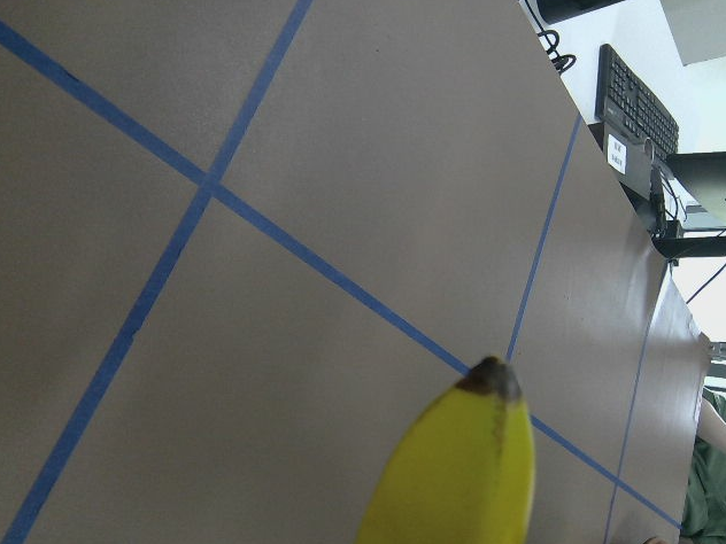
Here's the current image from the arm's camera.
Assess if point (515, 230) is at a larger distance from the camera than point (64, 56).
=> Yes
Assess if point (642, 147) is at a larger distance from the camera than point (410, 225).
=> Yes
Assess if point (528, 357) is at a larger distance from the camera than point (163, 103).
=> Yes
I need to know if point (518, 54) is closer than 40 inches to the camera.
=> Yes
